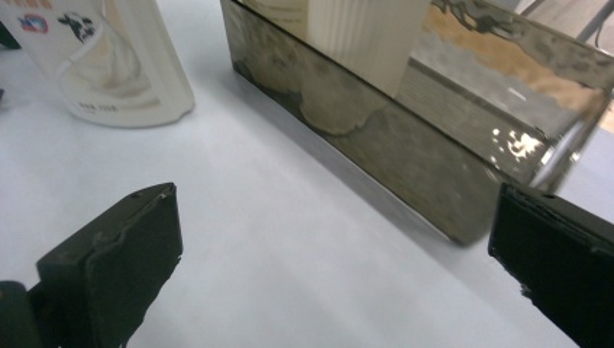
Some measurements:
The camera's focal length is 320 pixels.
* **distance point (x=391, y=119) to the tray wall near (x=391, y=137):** 13 mm
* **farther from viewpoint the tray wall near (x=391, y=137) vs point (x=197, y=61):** Point (x=197, y=61)
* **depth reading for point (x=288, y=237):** 213 mm
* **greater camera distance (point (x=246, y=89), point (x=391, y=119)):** Point (x=246, y=89)
